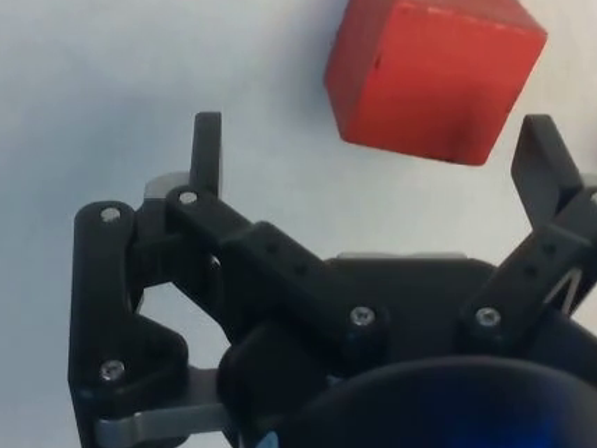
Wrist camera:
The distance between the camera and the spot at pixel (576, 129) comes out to 33.9 cm.
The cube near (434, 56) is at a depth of 26.0 cm.
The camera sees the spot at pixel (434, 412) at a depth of 11.3 cm.
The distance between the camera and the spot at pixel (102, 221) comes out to 17.7 cm.
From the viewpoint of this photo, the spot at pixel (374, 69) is 26.2 cm away.
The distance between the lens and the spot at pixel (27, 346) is 37.6 cm.
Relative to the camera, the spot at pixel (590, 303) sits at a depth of 39.2 cm.
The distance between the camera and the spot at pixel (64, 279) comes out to 35.7 cm.
